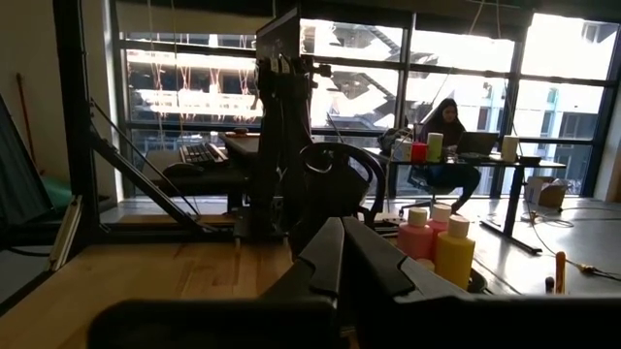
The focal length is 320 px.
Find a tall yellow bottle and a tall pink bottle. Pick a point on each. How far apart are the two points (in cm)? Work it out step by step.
Tall yellow bottle: at (456, 246), depth ≈ 42.3 cm
Tall pink bottle: at (414, 236), depth ≈ 45.5 cm
Difference across the image ≈ 4.7 cm
Depth difference = 45.5 - 42.3 = 3.2 cm
Straight-line distance = √(difference across the image² + depth difference²) = √(4.7² + 3.2²) = 5.7 cm
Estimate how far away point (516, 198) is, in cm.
289.3
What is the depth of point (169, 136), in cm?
345.9
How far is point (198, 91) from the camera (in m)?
3.398
